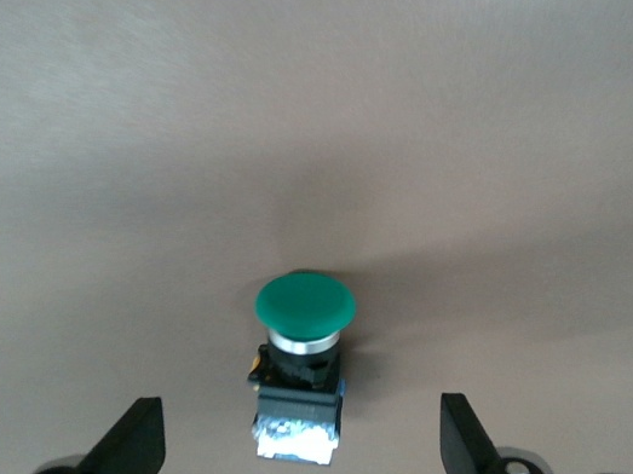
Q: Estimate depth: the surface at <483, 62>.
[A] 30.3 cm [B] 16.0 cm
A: [B] 16.0 cm
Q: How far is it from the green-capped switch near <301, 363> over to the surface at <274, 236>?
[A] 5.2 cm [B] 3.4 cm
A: [A] 5.2 cm
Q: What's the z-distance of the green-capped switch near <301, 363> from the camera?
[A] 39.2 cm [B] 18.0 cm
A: [B] 18.0 cm
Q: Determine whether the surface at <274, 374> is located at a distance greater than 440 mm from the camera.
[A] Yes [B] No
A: [B] No
